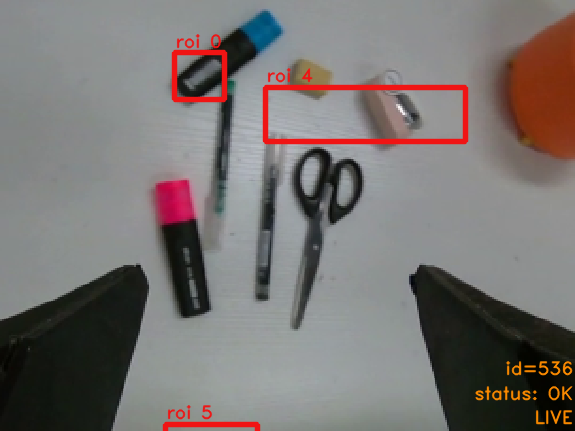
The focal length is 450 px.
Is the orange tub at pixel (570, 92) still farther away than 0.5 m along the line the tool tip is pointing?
no
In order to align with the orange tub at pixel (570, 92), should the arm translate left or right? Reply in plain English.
I'm going with right.
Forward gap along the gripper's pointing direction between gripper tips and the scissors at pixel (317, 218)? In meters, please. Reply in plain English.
Close to 0.171 m.
